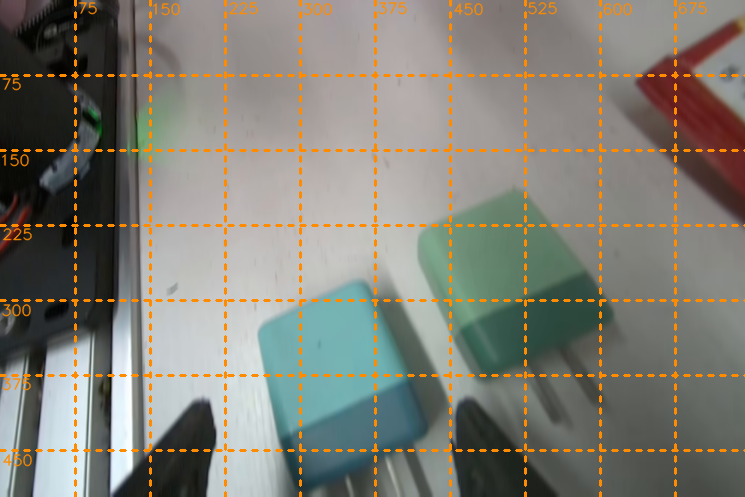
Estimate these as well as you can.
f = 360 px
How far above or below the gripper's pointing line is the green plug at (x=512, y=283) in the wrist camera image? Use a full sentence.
In tool coordinates, the vertical delta from the gripper's pointing axis to the green plug at (x=512, y=283) is 2.2 cm up.
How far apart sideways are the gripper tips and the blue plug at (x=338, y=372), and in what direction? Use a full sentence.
The left/right gap between the gripper fingers and the blue plug at (x=338, y=372) measures 0.3 cm to the right.
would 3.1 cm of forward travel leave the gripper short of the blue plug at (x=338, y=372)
no
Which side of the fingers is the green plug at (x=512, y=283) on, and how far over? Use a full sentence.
Relative to the jaws, the side-to-side position of the green plug at (x=512, y=283) is 5.3 cm to the right.
